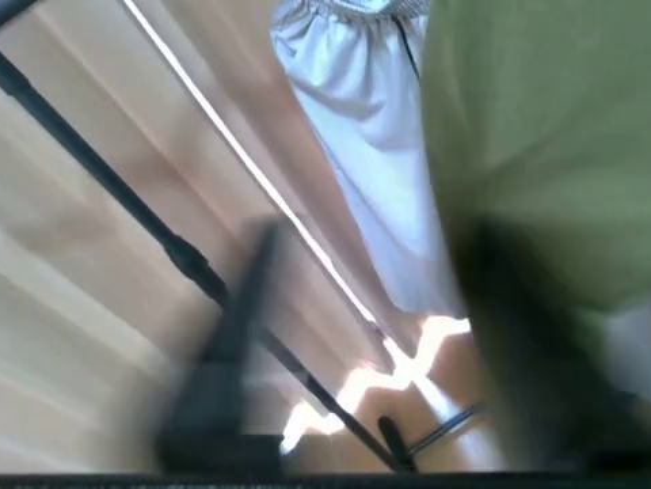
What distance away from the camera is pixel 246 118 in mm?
746

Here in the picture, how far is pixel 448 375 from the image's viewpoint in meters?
1.18

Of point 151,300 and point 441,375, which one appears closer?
point 151,300

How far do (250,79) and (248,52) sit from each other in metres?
0.04

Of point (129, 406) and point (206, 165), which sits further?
point (129, 406)

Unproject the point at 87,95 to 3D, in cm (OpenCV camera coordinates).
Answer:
(-37.5, -23.5, 70.9)

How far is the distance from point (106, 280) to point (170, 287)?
13.0 cm

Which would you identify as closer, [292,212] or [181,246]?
[181,246]

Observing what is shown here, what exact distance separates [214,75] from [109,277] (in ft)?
1.49

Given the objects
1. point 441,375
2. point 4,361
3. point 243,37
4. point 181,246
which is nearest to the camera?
point 181,246

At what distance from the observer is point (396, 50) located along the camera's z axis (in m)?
0.49

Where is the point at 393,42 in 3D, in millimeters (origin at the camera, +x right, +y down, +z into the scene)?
(75, -221, 484)

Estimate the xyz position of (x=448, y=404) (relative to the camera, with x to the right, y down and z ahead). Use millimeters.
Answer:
(314, 408, 1123)

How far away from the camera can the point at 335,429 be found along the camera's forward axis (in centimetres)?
125.4

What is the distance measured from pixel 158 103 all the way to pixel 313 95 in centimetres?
28.9

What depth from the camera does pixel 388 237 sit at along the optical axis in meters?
0.75

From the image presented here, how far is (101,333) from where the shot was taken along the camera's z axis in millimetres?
949

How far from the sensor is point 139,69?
68.7cm

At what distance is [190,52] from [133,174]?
0.24 metres

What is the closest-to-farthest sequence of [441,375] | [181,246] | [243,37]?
[181,246] < [243,37] < [441,375]

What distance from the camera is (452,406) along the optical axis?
1113mm

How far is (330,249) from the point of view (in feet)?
3.12

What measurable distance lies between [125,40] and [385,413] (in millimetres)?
1035
